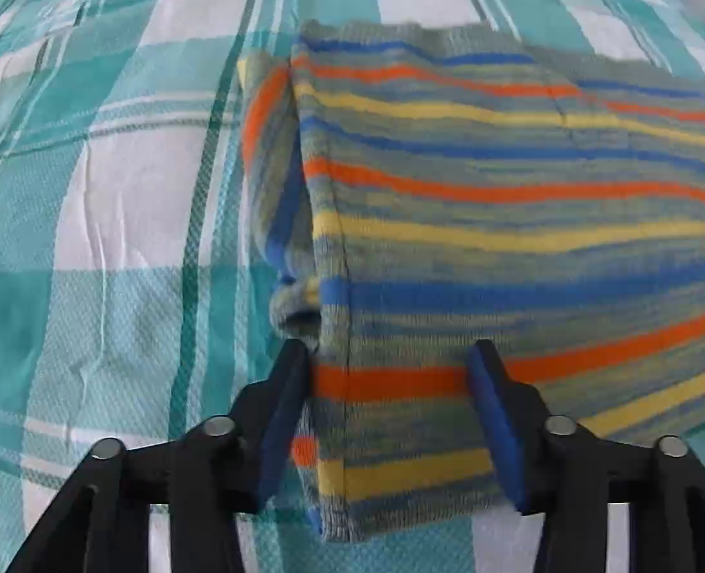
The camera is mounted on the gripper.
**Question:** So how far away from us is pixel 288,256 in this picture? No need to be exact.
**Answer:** ~5 inches.

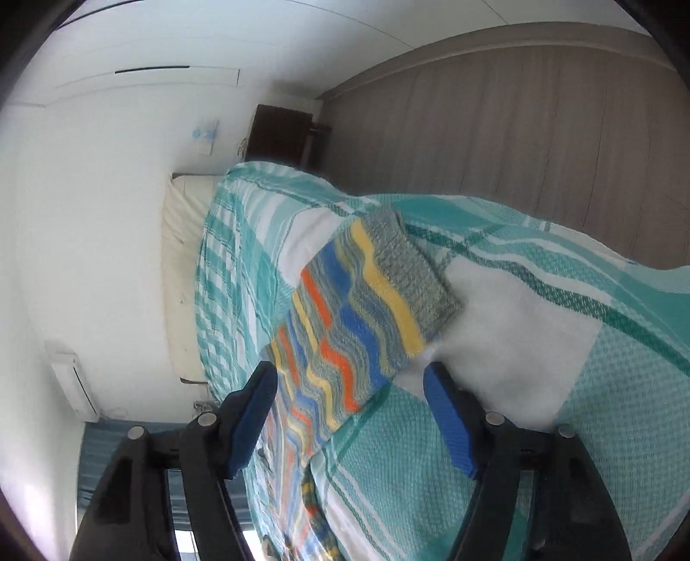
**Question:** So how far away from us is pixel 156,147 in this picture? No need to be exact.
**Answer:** ~46 inches.

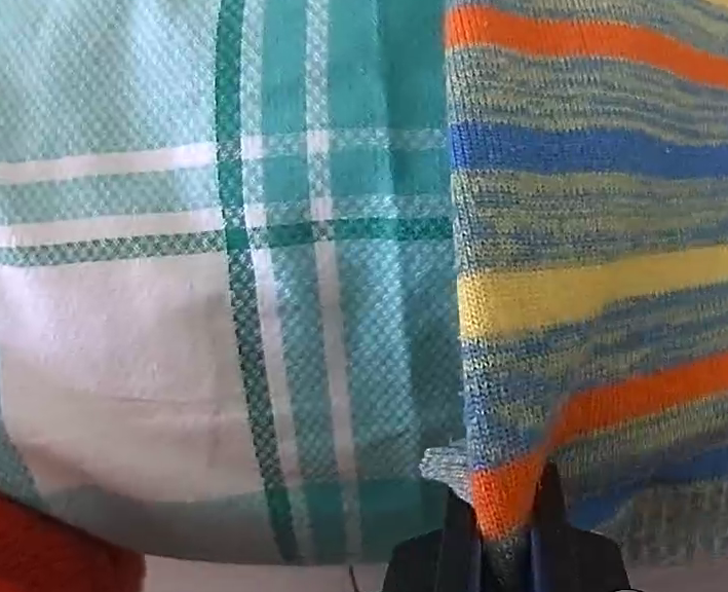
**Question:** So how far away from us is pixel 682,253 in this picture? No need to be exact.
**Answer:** ~5 inches.

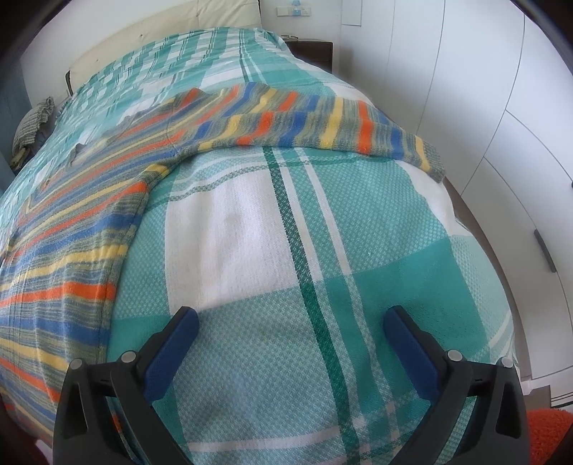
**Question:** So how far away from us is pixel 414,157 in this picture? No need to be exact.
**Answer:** ~6 inches.

